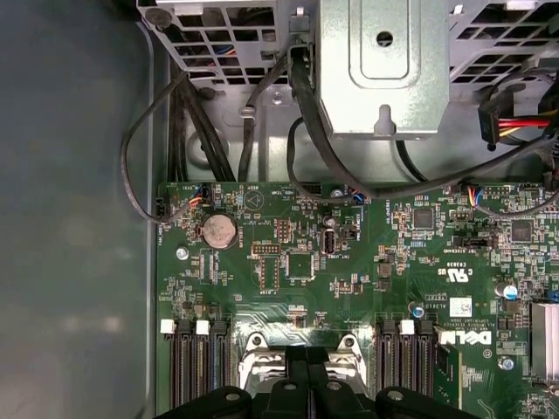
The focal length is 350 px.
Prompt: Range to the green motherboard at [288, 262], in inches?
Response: 8.3

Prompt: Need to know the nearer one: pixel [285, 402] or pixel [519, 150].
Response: pixel [285, 402]

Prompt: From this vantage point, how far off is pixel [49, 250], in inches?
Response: 4.9

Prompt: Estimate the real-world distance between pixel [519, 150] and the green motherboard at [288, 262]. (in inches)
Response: 5.6

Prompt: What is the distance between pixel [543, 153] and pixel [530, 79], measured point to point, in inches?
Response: 1.9

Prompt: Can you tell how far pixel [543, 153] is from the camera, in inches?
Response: 7.9

